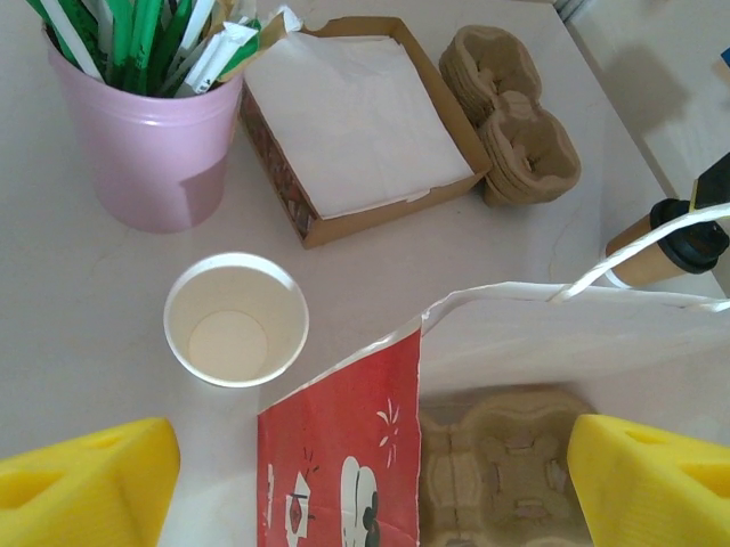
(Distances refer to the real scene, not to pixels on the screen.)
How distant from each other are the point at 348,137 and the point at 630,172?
1.495 ft

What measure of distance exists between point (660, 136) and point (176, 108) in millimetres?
744

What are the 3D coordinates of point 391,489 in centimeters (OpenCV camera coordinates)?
(0.8, 6.6, 13.5)

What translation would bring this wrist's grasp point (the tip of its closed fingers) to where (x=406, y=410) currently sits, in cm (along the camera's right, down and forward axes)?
(1.0, 0.4, 3.4)

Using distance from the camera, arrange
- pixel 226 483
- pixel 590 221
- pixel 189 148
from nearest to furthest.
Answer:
1. pixel 189 148
2. pixel 226 483
3. pixel 590 221

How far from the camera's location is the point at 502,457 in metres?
0.34

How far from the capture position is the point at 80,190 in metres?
0.36

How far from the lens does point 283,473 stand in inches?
9.87

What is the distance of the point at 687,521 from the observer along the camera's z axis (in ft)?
0.20

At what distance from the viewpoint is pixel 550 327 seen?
18.3 cm

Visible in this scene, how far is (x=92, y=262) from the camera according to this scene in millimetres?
347

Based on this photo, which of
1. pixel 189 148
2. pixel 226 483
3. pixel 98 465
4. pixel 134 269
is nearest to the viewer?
pixel 98 465

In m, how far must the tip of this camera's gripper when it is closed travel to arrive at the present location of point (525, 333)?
0.11

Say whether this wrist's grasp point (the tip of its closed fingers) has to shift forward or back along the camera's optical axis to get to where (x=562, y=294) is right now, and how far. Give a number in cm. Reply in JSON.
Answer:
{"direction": "forward", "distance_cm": 5.6}

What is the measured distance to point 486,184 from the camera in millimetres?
490

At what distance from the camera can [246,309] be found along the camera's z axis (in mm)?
367

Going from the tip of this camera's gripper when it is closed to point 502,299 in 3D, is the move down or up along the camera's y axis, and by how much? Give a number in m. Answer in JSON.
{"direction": "up", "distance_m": 0.026}

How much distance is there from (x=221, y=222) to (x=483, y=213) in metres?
0.29

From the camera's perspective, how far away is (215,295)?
33.8cm

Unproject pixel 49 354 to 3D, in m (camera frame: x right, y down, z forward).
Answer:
(-0.224, 0.058, 0.314)

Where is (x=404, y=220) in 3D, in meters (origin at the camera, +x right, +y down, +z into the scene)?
(0.040, -0.055, 0.472)

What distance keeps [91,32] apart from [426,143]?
324mm

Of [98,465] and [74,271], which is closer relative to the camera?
[98,465]

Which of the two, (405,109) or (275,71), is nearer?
(275,71)

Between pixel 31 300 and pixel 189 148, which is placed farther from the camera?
pixel 31 300

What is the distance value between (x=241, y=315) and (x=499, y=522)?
9.79 inches

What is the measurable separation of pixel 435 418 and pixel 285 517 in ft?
0.42
